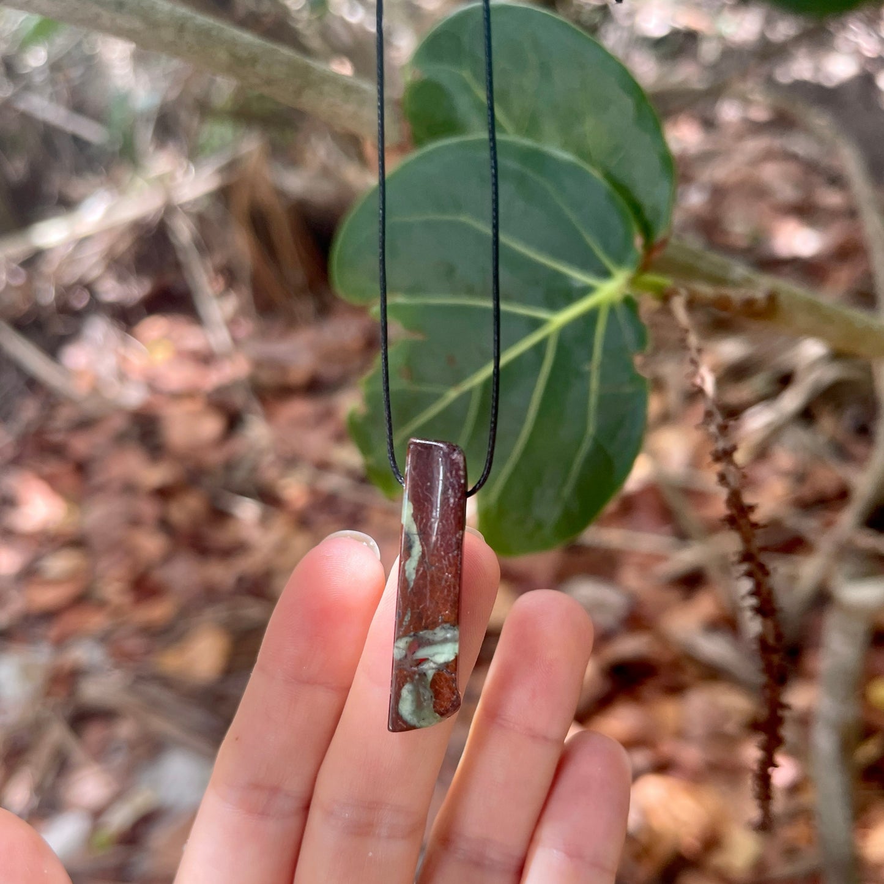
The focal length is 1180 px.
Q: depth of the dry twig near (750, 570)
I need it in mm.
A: That's 315 mm.
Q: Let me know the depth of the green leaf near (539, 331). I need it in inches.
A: Depth: 15.0 in.
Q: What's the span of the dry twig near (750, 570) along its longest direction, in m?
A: I'd guess 0.145 m.
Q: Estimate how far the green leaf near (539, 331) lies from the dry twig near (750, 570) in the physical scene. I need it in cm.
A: Roughly 10.8 cm in a straight line.
